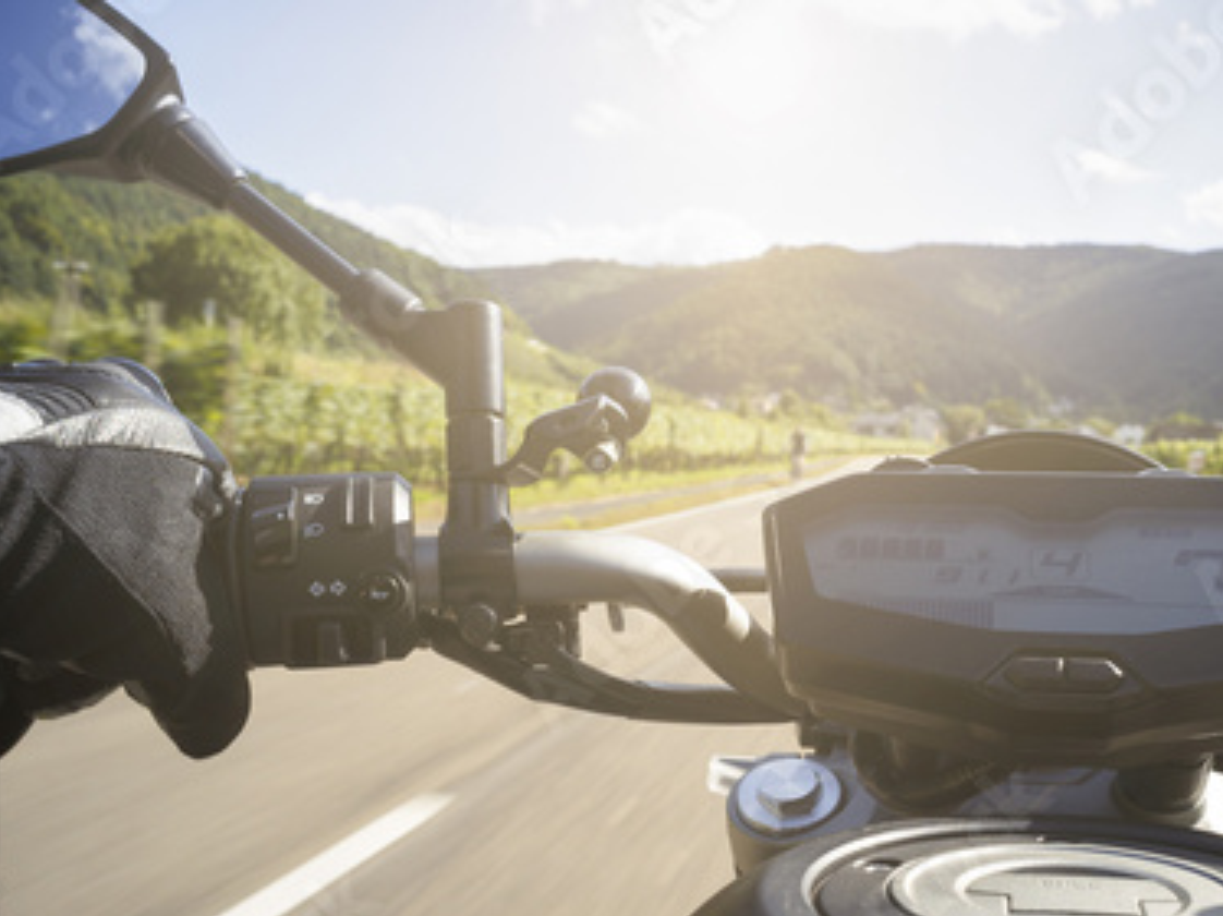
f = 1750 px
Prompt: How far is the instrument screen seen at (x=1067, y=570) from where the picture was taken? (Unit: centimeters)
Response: 48.8 cm.

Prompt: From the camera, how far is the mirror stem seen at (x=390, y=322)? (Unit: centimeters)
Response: 55.1 cm.

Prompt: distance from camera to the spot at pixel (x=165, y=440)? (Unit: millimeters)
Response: 519 mm.

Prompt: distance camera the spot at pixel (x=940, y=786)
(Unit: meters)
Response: 0.570 m.

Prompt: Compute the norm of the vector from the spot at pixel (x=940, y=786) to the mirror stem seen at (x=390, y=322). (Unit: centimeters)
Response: 23.1 cm.

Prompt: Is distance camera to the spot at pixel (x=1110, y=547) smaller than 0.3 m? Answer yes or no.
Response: No.

